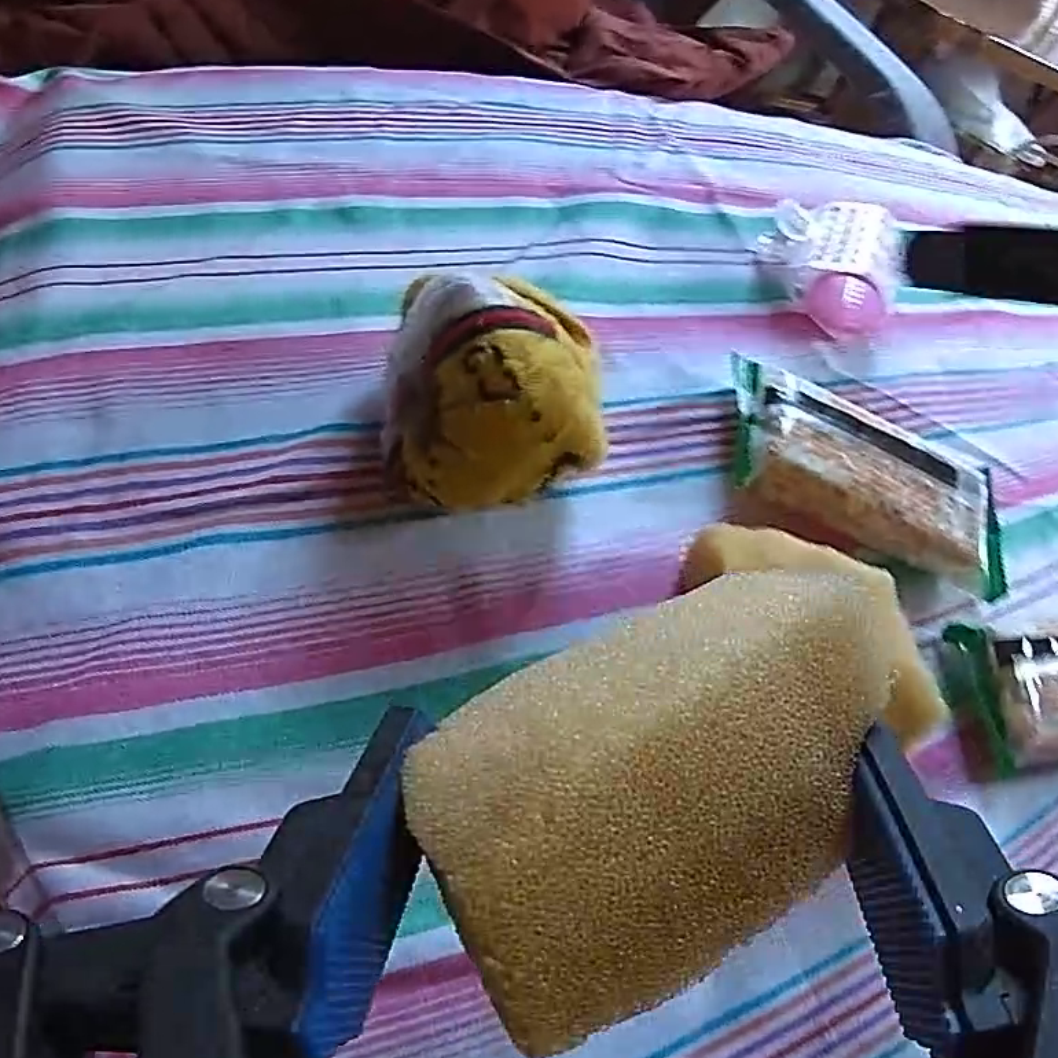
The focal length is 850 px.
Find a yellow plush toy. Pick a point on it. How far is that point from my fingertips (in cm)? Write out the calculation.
Where the fingertips would meet: pixel (627, 722), depth ≈ 13.1 cm
Yellow plush toy: pixel (491, 407), depth ≈ 19.9 cm
Forward = object depth − fingertip depth = 19.9 − 13.1 = 6.8 cm
Right of the fingertips ≈ -3.3 cm
Down from the fingertips ≈ -5.7 cm
Straight-line distance = √(forward² + right² + down²) = √(6.8² + (-3.3)² + (-5.7)²) = 9.5 cm
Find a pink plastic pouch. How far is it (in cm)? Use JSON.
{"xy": [834, 263], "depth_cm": 33.2}
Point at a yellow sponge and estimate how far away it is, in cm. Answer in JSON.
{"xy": [649, 792], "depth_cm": 9.8}
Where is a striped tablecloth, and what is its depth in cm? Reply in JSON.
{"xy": [154, 393], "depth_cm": 21.1}
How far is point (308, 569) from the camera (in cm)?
20.2
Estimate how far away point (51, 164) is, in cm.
24.1
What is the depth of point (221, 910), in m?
0.069
